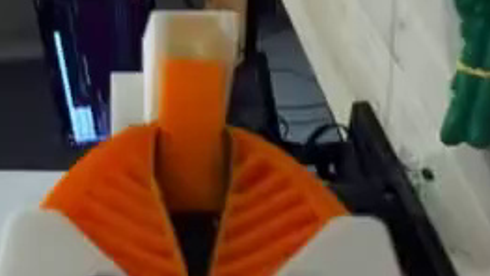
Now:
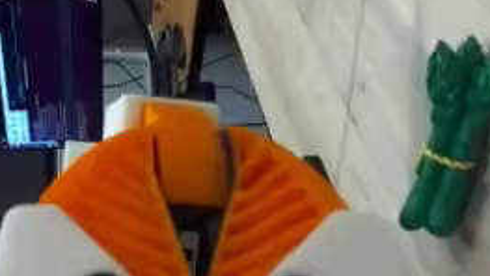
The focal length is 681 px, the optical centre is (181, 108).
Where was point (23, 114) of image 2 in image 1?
[87, 110]
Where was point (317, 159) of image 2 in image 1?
[366, 104]
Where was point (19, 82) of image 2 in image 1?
[81, 80]
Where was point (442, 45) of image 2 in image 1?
out of view
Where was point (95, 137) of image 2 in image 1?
hidden
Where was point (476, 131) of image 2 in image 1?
out of view
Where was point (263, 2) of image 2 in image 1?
out of view
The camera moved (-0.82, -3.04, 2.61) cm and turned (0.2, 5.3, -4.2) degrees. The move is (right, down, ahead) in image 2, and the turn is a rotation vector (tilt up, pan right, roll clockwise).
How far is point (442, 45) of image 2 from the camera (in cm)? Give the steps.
Same point in image 1: out of view, so can't triangulate
Depth ≈ 29.3 cm
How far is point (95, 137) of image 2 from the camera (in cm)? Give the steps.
Same point in image 1: hidden, so can't triangulate
Depth ≈ 249.1 cm
